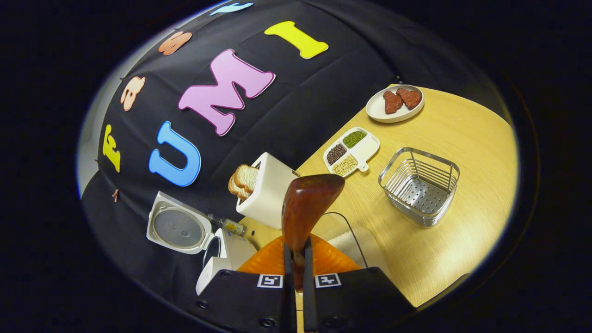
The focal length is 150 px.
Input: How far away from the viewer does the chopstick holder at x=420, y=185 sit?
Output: It's about 19.0 centimeters away.
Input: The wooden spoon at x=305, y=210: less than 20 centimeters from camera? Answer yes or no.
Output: Yes
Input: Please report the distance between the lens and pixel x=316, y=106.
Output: Estimated at 57.4 centimeters.
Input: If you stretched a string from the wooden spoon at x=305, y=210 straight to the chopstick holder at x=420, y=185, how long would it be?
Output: Around 23.6 centimeters, point to point.
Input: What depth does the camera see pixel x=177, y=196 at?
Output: Somewhere near 61.5 centimeters.
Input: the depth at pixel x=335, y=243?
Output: About 25.9 centimeters from the camera.
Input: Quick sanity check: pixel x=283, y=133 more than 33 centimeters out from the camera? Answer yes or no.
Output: Yes
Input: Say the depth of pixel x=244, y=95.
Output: The camera is 50.2 centimeters from pixel x=244, y=95.
